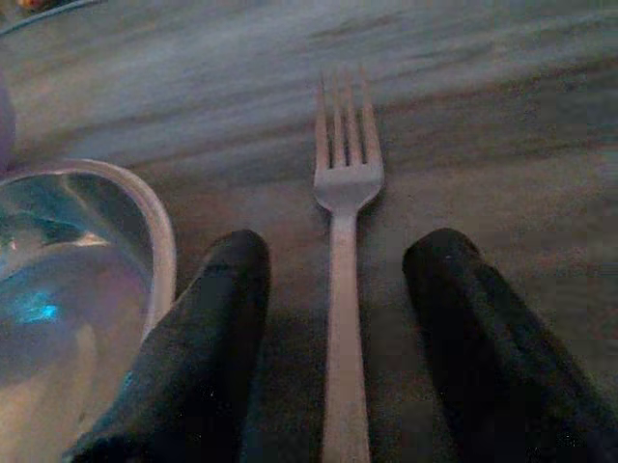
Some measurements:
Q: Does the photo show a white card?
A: nope
